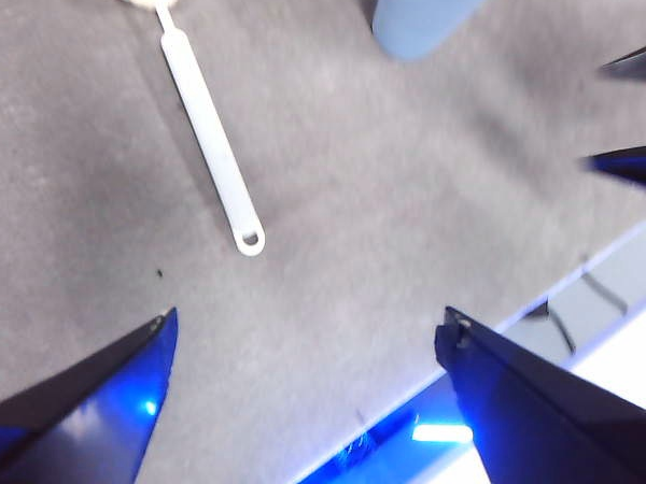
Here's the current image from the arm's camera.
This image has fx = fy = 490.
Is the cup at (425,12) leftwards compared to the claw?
No
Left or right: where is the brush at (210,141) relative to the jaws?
Left
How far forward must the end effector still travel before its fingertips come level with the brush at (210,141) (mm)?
About 214 millimetres
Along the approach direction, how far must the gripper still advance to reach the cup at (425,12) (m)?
About 0.264 metres
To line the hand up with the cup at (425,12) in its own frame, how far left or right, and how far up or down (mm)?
Right by 82 millimetres and up by 92 millimetres
